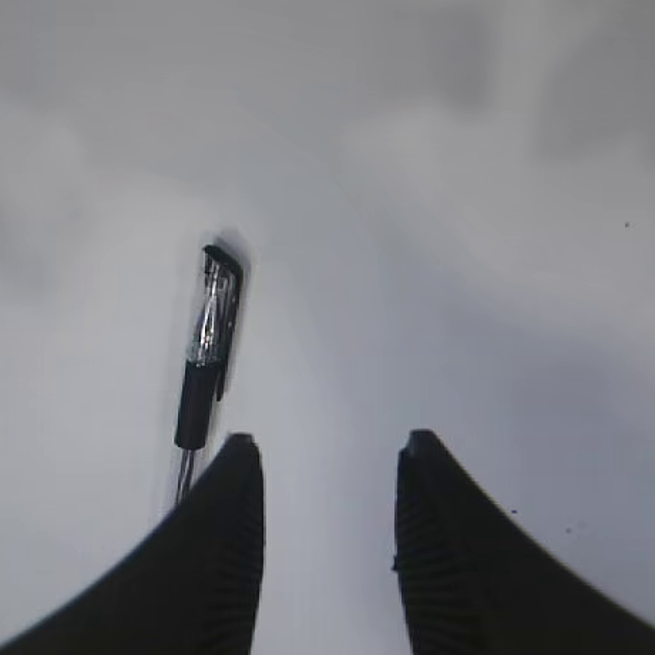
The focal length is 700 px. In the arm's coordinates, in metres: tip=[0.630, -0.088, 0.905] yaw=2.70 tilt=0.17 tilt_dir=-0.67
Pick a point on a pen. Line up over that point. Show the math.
Pen: pixel (204, 365)
Going straight down, the gripper lands at: (373, 266)
Gap right in the picture ~ -0.051 m
Gap up in the picture ~ -0.031 m
Picture right, in the arm's axes = (cos(yaw), sin(yaw)) = (cos(2.70), sin(2.70)) = (-0.904, 0.427)
Picture up, in the arm's axes = (-sin(yaw), cos(yaw)) = (-0.427, -0.904)
Move = gap right * picture right + gap up * picture up = -0.051 * (-0.904, 0.427) + (-0.031) * (-0.427, -0.904) = (0.059, 0.006) m
Goal = tip + move = (0.630, -0.088) + (0.059, 0.006) = (0.689, -0.082) m
Distance to move = sqrt(0.059**2 + 0.006**2) = 0.059 m
Lined up before the move (within 0.02 m)? 0.059 >= 0.02, so no
